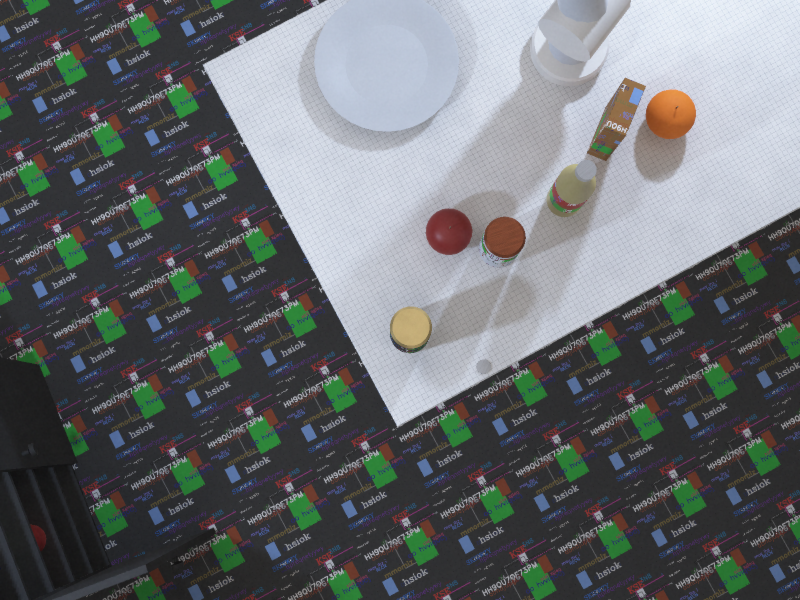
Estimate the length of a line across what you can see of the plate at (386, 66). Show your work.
Physical size ≈ 24.1 cm
Opposite edges: (315, 66), (458, 66)
Apparent size = 458 - 315 = 143 px
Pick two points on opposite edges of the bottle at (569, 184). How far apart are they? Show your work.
Physical size ≈ 5.7 cm
Opposite edges: (557, 177), (588, 197)
Apparent size = √((588 - 557)² + (197 - 177)²) = 37 px
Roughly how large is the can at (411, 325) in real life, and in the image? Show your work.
Physical size ≈ 7.2 cm
Opposite edges: (411, 306), (411, 352)
Apparent size = 352 - 306 = 46 px
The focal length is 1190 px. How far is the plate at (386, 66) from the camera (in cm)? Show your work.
Distance from the camera = focal length · physical size / apparent size = 1190 · 24.1 / 143 = 200.6 cm
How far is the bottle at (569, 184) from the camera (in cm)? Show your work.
Distance from the camera = focal length · physical size / apparent size = 1190 · 5.7 / 37 = 183.3 cm
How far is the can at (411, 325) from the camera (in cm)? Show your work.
Distance from the camera = focal length · physical size / apparent size = 1190 · 7.2 / 46 = 186.3 cm
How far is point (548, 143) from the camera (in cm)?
201.7
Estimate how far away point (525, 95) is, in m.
2.026
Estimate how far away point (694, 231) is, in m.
2.002
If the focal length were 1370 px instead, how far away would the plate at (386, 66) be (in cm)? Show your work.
Distance from the camera = focal length · physical size / apparent size = 1370 · 24.1 / 143 = 230.9 cm
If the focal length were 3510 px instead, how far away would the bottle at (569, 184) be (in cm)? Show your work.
Distance from the camera = focal length · physical size / apparent size = 3510 · 5.7 / 37 = 540.7 cm
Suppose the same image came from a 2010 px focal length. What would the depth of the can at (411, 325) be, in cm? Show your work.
Distance from the camera = focal length · physical size / apparent size = 2010 · 7.2 / 46 = 314.6 cm
